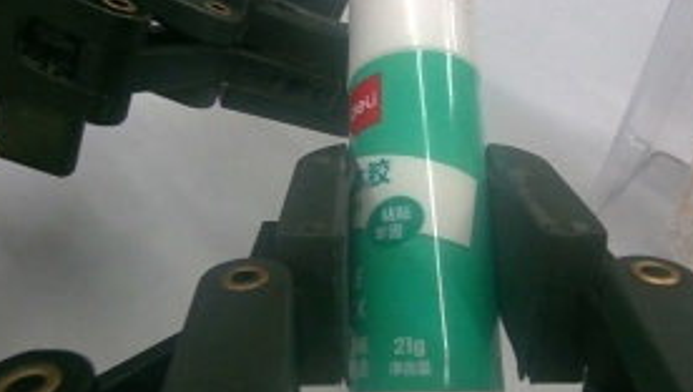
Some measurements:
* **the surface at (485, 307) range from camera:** 8.0 centimeters
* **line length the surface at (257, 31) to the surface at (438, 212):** 5.9 centimeters
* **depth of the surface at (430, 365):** 7.4 centimeters
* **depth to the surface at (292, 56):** 11.9 centimeters
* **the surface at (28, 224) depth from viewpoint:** 21.0 centimeters
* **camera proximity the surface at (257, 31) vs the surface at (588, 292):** the surface at (588, 292)
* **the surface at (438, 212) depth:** 8.0 centimeters
